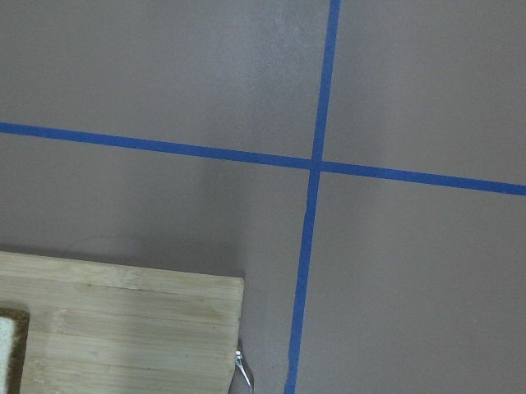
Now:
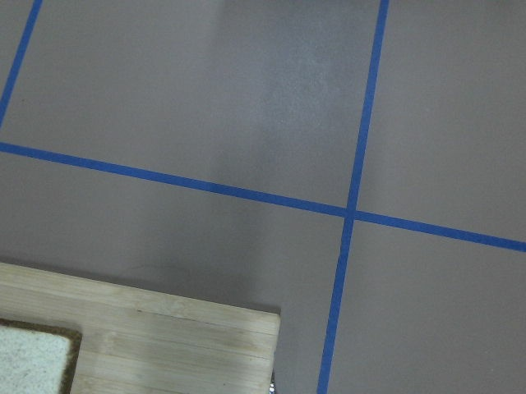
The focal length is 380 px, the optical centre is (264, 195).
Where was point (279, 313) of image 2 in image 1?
[242, 276]
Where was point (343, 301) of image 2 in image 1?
[313, 260]
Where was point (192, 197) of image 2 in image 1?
[141, 158]
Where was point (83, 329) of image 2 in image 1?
[30, 308]
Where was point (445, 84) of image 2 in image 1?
[415, 14]
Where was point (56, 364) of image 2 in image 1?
[1, 348]
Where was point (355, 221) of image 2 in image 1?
[321, 173]
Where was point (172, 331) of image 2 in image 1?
[126, 303]
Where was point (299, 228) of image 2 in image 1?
[261, 185]
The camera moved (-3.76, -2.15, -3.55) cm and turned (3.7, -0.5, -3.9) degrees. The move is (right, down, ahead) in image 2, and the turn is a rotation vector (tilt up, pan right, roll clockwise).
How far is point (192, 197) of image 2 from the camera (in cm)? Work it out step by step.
Same point in image 1: (141, 158)
Lens distortion: small
Corrected for the turn = (141, 158) rotated by (-3.7, 0.5, 3.9) degrees = (147, 175)
Shift in x = 147 − 192 = -45 px
Pixels from centre = 147 − 264 = -117 px
Depth = (focal length × move right − pixels from centre × move ahead) ÷ shift = (380 × (-3.76) − (-117) × (-3.55)) ÷ (-45) = (-1428.8 − 415.35) ÷ (-45) = -1844.15 ÷ (-45) = 41.0 cm
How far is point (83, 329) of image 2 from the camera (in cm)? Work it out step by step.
Same point in image 1: (30, 308)
Lens distortion: small
Corrected for the turn = (30, 308) rotated by (-3.7, 0.5, 3.9) degrees = (22, 318)
Shift in x = 22 − 83 = -61 px
Pixels from centre = 22 − 264 = -242 px
Depth = (focal length × move right − pixels from centre × move ahead) ÷ shift = (380 × (-3.76) − (-242) × (-3.55)) ÷ (-61) = (-1428.8 − 859.1) ÷ (-61) = -2287.9 ÷ (-61) = 37.5 cm
